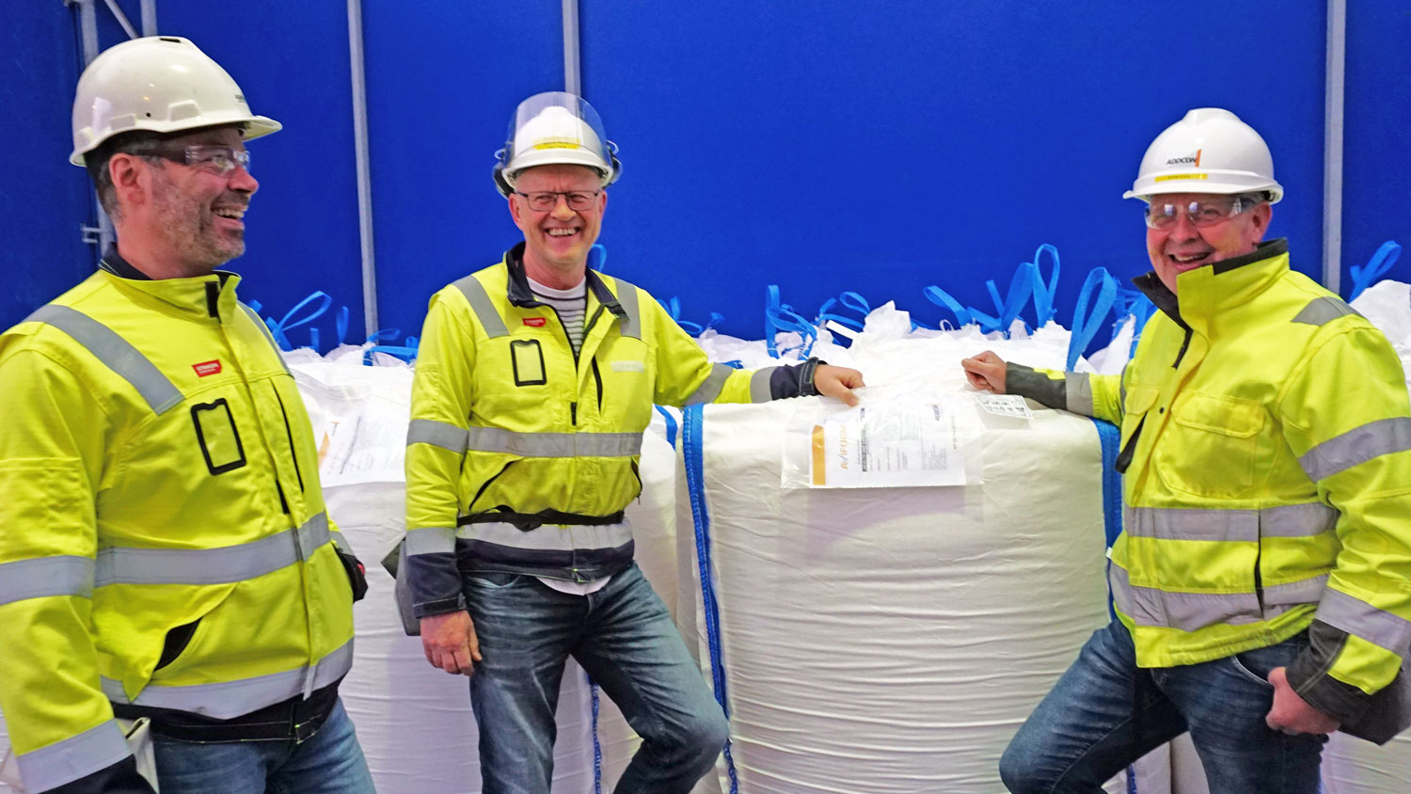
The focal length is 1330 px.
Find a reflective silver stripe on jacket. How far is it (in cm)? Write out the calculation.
Location: (239, 689)
Endpoints: (112, 700), (346, 672)
Span in the image = sqrt((346 - 112)^2 + (700 - 672)^2) = 236 px
Physical span ≈ 34.6 cm
Distance from the camera = focal length * physical span / span in the image = 1330 * 34.6 / 236 = 195.0 cm
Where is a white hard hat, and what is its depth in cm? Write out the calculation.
Location: (157, 95)
Endpoints: (75, 95), (278, 123)
Span in the image = sqrt((278 - 75)^2 + (123 - 95)^2) = 205 px
Physical span ≈ 30.6 cm
Distance from the camera = focal length * physical span / span in the image = 1330 * 30.6 / 205 = 198.5 cm
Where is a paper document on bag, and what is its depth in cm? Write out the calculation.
Location: (888, 447)
Endpoints: (810, 455), (959, 441)
Span in the image = sqrt((959 - 810)^2 + (455 - 441)^2) = 150 px
Physical span ≈ 28.8 cm
Distance from the camera = focal length * physical span / span in the image = 1330 * 28.8 / 150 = 255.4 cm
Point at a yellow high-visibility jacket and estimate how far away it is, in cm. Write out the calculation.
Location: (542, 427)
Endpoints: (406, 551), (666, 315)
Span in the image = sqrt((666 - 406)^2 + (551 - 315)^2) = 351 px
Physical span ≈ 65.6 cm
Distance from the camera = focal length * physical span / span in the image = 1330 * 65.6 / 351 = 248.6 cm
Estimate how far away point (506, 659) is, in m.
2.429
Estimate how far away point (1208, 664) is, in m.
2.161
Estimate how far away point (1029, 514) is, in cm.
253.8
